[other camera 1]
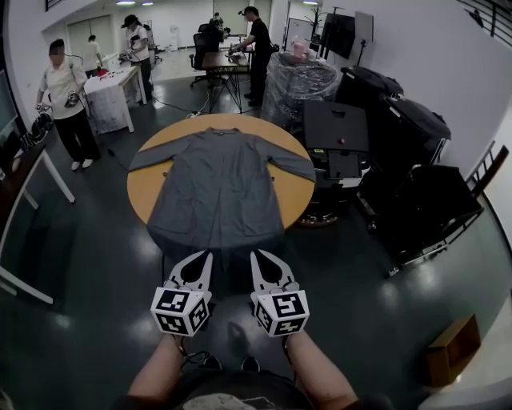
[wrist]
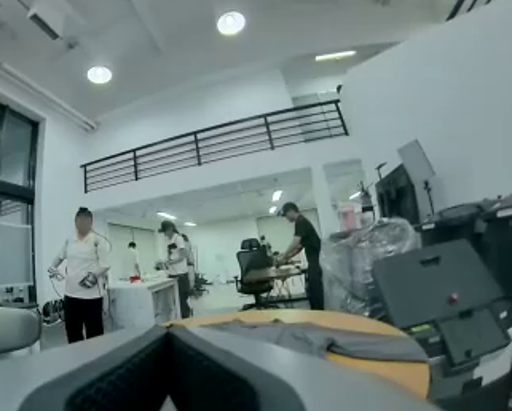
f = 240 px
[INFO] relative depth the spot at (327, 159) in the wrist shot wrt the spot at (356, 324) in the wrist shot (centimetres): 380
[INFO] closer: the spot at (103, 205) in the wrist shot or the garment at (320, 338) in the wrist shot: garment at (320, 338) in the wrist shot
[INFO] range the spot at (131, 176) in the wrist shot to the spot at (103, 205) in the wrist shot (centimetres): 99
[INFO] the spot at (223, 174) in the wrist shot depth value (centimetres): 474
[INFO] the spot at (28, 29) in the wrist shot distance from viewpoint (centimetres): 258
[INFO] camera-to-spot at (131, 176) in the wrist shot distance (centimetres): 493
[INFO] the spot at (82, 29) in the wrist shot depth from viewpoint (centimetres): 345
